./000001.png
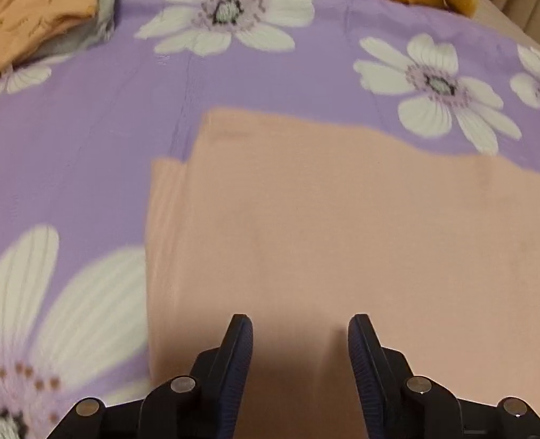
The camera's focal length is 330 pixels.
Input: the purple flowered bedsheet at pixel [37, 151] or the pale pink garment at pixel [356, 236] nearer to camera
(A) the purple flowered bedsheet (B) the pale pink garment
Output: (B)
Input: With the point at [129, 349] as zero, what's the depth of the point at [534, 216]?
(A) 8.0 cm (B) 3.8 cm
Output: (A)
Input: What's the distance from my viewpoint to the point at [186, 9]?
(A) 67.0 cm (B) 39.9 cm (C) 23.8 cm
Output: (B)
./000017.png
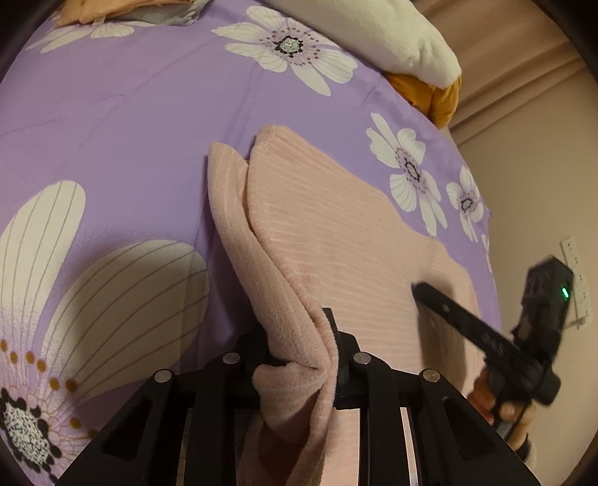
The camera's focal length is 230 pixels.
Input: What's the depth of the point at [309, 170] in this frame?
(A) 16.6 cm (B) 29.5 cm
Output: (A)
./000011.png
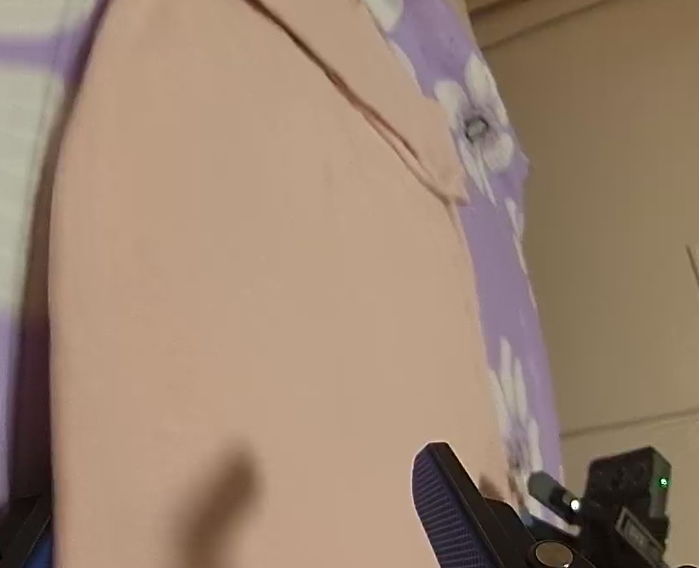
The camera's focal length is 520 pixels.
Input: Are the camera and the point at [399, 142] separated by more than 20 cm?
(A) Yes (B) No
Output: (A)
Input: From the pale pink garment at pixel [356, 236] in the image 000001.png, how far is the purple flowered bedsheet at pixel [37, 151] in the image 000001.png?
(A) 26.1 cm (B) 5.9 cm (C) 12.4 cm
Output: (A)
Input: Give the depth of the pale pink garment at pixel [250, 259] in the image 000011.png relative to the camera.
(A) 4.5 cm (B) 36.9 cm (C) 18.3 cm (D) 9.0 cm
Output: (C)
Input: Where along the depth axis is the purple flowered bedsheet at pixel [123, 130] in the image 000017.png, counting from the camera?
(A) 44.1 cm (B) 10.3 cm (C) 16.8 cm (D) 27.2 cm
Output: (B)
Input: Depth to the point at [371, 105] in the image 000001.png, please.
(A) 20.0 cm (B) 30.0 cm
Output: (B)
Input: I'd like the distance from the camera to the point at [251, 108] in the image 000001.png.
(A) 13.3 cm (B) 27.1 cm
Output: (B)
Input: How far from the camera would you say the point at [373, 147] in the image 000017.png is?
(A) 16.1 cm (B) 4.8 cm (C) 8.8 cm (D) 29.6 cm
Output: (D)
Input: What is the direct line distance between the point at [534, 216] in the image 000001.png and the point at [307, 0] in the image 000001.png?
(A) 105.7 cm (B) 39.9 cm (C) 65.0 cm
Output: (B)
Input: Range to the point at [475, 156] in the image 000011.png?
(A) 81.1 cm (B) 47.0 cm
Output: (A)
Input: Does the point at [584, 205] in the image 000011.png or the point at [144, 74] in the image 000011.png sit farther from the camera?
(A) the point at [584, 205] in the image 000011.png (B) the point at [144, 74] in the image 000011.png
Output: (A)
